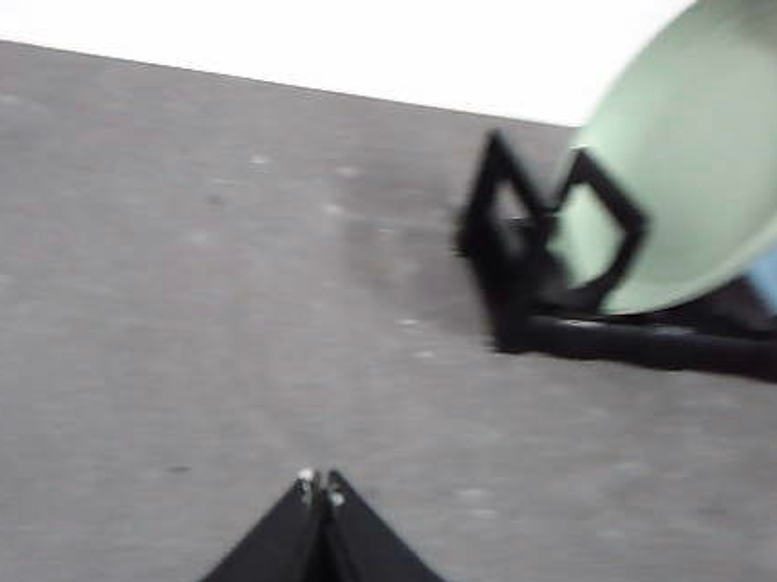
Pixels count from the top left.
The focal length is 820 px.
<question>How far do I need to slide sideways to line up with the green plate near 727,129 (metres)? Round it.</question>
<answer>Right by 0.22 m</answer>
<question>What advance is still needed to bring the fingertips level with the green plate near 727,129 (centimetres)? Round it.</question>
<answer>34 cm</answer>
